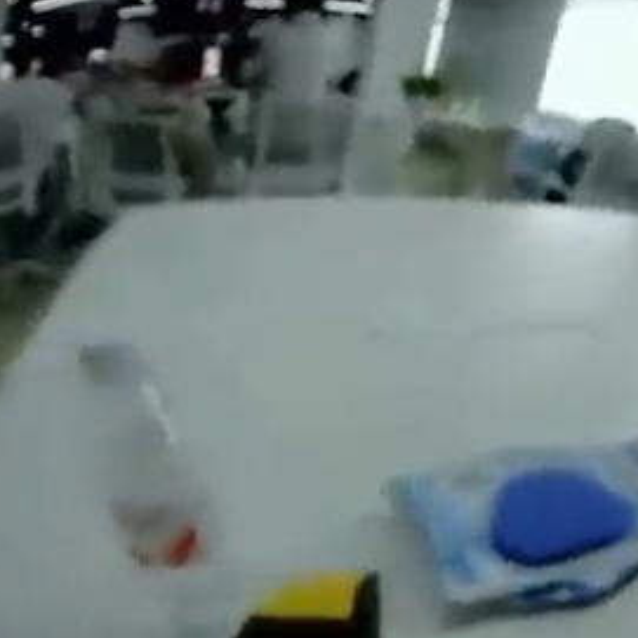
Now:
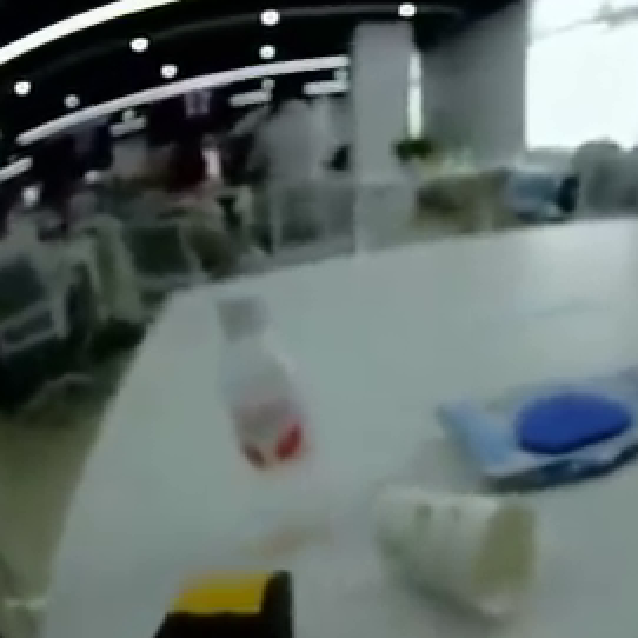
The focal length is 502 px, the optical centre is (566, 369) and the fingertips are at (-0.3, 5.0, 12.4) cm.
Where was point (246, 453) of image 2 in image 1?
[126, 548]
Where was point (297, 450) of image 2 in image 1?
[192, 554]
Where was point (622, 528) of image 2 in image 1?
out of view
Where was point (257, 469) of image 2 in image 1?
[140, 566]
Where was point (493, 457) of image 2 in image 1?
[459, 566]
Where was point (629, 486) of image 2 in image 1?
[622, 620]
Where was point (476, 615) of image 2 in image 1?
out of view
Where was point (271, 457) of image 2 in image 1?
[158, 559]
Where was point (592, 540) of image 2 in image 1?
out of view
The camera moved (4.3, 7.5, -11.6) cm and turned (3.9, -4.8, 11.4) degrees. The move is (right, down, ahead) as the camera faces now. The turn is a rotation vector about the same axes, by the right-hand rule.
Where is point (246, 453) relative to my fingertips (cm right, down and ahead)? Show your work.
Same point in image 1: (126, 548)
Lens distortion: too large to triangulate
Estimated depth ≈ 27.8 cm
Right of the camera ≈ -21.1 cm
Down from the camera ≈ 5.5 cm
From the fingertips = (right, down, depth) − fingertips = (-21.1, 5.5, 27.8) − (-0.3, 5.0, 12.4) = (-20.8, 0.5, 15.4) cm
Would the fingertips close on that exact spot? no
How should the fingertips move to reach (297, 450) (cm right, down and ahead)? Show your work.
Same point in image 1: (192, 554)
Lens distortion: too large to triangulate
Estimated depth ≈ 29.5 cm
Right of the camera ≈ -17.8 cm
Down from the camera ≈ 5.4 cm
From the fingertips = (right, down, depth) − fingertips = (-17.8, 5.4, 29.5) − (-0.3, 5.0, 12.4) = (-17.5, 0.4, 17.1) cm
Would the fingertips close on that exact spot? no
